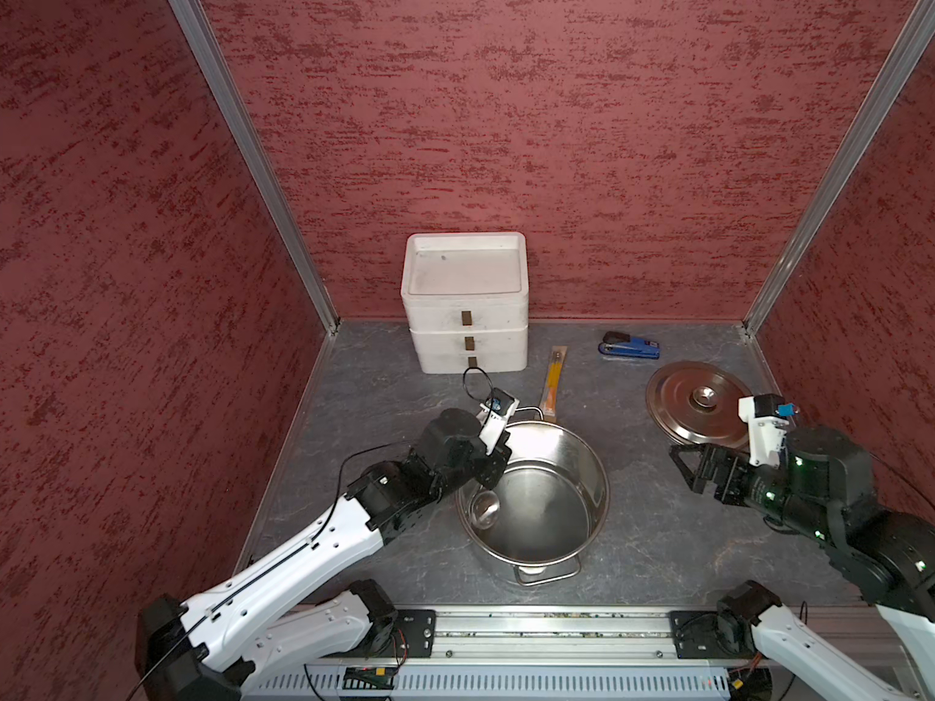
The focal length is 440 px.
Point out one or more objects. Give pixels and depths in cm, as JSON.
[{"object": "steel pot lid", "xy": [698, 401], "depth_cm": 103.9}, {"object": "white three-drawer storage box", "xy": [465, 296], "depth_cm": 93.1}, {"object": "blue black stapler", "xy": [619, 344], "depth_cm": 116.3}]
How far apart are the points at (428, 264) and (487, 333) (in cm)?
21.0
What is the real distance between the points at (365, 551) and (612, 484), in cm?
57.4
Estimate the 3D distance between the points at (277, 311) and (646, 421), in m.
0.89
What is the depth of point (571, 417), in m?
1.04
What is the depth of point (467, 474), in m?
0.61
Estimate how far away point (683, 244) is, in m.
1.07
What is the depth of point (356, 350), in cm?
117.0
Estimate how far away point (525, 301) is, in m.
0.95
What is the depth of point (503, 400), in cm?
62.3
